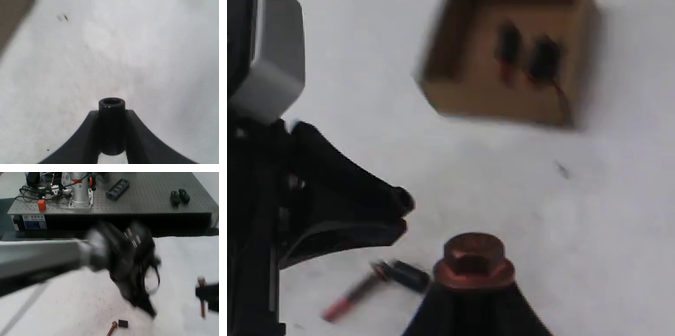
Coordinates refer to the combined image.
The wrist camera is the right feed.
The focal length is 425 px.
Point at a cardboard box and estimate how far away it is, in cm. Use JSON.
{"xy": [493, 102], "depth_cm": 37.5}
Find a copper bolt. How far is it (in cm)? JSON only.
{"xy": [474, 258], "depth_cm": 9.8}
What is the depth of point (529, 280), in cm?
32.5
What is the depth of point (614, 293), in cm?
30.6
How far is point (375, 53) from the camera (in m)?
0.452
